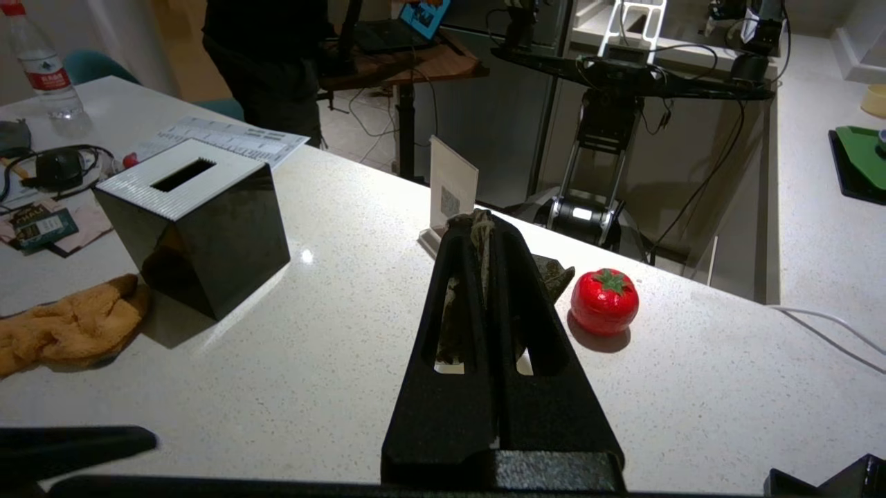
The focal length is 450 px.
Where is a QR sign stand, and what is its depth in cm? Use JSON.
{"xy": [451, 193], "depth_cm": 59.5}
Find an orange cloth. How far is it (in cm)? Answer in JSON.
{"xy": [68, 325], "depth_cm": 48.8}
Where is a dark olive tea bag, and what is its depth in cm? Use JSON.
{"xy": [478, 242], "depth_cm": 12.3}
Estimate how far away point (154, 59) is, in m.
2.254
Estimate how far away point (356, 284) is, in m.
0.601
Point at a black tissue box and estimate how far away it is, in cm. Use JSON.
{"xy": [193, 229], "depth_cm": 46.9}
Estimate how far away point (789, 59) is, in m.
1.304
